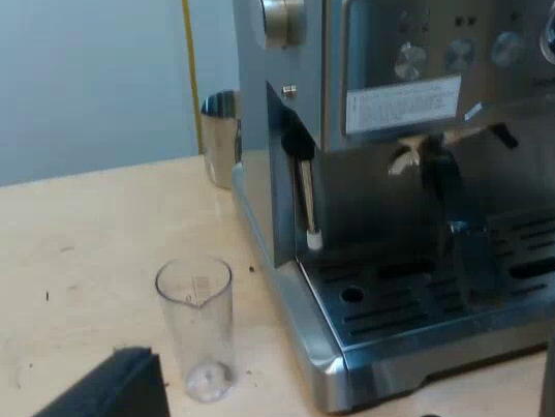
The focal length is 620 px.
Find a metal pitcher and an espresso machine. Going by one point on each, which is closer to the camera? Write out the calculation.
Metal pitcher: at (220, 137), depth ≈ 67.8 cm
Espresso machine: at (444, 187), depth ≈ 37.4 cm
Compare the depths: 37.4 < 67.8
Closer to the camera: espresso machine
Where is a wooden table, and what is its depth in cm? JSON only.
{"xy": [83, 270], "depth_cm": 59.8}
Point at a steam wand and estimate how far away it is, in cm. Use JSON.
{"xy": [307, 204], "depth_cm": 49.0}
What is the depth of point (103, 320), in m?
0.548
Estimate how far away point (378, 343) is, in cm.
46.4
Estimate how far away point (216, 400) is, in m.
0.484
